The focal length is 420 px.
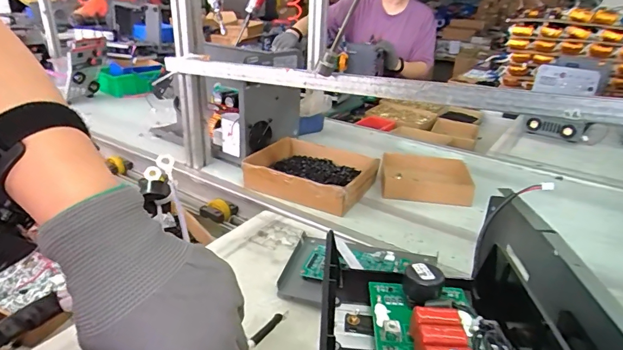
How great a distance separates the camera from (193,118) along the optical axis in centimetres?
86.9

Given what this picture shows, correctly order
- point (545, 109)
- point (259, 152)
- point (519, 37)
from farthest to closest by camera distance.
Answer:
point (519, 37) > point (259, 152) > point (545, 109)

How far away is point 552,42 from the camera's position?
150.6cm

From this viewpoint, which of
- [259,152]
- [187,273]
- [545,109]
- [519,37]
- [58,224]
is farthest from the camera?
[519,37]

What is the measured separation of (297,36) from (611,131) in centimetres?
112.7

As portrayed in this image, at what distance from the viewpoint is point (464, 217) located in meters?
0.756

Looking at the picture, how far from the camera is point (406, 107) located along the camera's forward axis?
1594 millimetres

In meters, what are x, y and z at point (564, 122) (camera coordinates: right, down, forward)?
(0.731, -0.151, 1.199)

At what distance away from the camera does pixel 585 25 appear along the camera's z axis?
4.746ft

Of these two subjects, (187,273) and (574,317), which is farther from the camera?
(574,317)

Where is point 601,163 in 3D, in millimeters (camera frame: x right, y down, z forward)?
(727, -28, 1043)

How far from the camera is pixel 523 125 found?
1247mm

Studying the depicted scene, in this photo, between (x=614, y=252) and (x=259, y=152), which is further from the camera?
(x=259, y=152)

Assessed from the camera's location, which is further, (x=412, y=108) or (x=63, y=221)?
(x=412, y=108)

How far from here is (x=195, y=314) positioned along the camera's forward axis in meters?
0.230

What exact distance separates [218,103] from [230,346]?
760 mm

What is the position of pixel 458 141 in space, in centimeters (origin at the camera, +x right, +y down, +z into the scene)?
(46.0, -10.4, 129.6)

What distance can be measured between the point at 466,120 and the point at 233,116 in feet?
3.143

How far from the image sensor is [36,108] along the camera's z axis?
9.79 inches

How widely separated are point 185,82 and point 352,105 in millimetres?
799

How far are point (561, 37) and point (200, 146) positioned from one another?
135.1 centimetres

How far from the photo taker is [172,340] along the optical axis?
219 mm

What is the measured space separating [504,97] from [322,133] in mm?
730
